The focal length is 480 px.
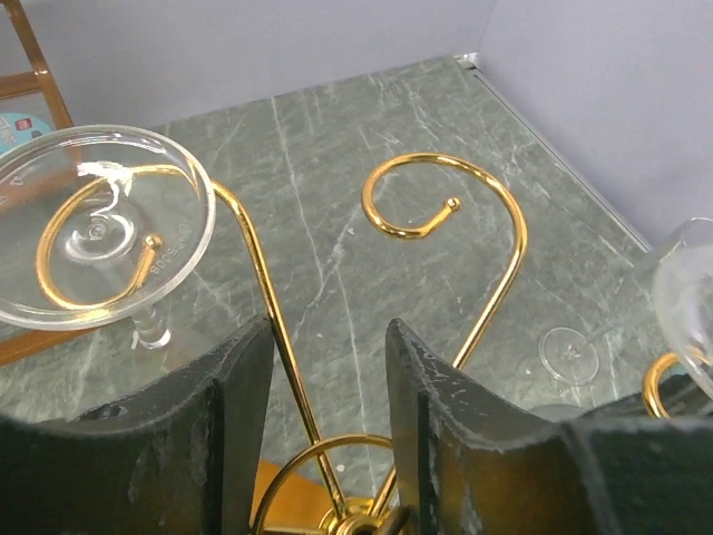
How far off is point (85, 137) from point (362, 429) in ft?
1.221

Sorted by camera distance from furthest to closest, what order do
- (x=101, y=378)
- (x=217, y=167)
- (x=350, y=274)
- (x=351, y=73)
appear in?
(x=351, y=73)
(x=217, y=167)
(x=350, y=274)
(x=101, y=378)

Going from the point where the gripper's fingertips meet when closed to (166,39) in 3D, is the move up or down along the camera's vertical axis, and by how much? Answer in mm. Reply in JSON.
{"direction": "up", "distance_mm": 280}

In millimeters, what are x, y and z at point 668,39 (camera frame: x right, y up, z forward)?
(371, 271, 573)

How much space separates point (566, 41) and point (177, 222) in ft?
2.351

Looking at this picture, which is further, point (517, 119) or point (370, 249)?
point (517, 119)

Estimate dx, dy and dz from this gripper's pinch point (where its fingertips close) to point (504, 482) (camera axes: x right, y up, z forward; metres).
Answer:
(0.022, -0.001, -0.105)

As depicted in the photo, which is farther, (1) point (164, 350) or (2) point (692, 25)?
(2) point (692, 25)

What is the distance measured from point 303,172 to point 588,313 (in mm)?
385

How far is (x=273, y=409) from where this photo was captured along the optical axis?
1.471 feet

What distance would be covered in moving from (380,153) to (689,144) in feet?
1.253

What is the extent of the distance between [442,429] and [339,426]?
15.79 inches

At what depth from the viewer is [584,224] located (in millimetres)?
639

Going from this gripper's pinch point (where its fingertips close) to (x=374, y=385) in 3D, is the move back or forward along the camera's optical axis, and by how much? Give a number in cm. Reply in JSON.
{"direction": "forward", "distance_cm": 32.8}

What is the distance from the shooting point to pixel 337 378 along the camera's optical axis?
47.4 centimetres

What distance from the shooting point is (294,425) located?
1.455ft

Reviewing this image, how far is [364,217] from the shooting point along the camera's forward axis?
590 mm

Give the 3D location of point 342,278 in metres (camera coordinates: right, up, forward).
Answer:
(-0.016, -0.012, 0.538)

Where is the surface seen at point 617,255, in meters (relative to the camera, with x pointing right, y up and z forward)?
(0.335, 0.015, 0.619)

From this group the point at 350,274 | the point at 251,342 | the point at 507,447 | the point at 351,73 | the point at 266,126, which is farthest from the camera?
the point at 351,73

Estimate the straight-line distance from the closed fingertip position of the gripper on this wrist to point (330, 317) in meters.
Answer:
0.363

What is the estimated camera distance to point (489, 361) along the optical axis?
20.06 inches

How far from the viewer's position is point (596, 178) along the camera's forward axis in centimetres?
71.9

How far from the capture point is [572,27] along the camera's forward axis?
67.0cm

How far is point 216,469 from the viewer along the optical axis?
0.080 m

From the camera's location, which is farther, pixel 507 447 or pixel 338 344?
pixel 338 344

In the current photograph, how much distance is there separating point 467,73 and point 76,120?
577 mm
